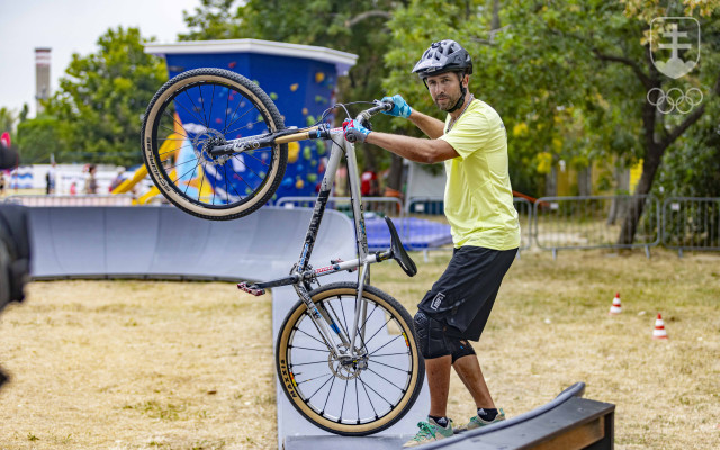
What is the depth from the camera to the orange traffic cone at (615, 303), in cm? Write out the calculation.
Opposite edges: (618, 292), (613, 314)
Actual span parallel to the image plane: about 31.2 cm
Span in pixels = sqrt((618 - 613)^2 + (314 - 292)^2) = 23 px
Focal length: about 800 px
Depth = focal length * actual span / span in pixels = 800 * 31.2 / 23 = 1085.2 cm
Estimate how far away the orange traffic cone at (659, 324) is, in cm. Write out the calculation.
Opposite edges: (659, 312), (659, 339)
Actual span parallel to the image plane: about 30.9 cm
Span in pixels = 339 - 312 = 27 px
Depth = focal length * actual span / span in pixels = 800 * 30.9 / 27 = 915.6 cm
